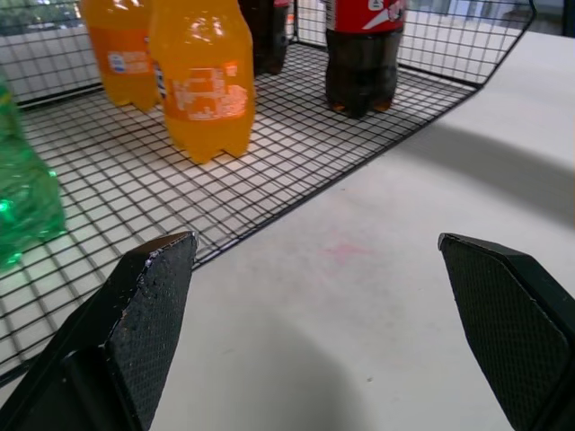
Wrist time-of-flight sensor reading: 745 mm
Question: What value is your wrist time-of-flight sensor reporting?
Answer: My wrist time-of-flight sensor is reporting 745 mm.

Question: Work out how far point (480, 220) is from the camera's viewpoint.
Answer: 198 mm

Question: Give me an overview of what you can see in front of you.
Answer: A black wire mesh basket or rack stands on a white surface, with several plastic soda bottles in it, including orange, dark brown and green ones. My two black gripper fingers reach in from the lower left and right, with nothing between them. There is a faint pink smudge on the white surface.

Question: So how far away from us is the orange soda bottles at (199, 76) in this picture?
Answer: 202 mm

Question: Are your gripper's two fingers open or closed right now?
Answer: The two fingers are open, with a wide gap between them.

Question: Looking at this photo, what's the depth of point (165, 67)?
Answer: 202 mm

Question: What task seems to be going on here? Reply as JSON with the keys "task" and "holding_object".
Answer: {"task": "picking up or placing soda bottles at a wire mesh basket", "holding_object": false}

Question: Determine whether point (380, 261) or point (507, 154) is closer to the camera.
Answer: point (380, 261)

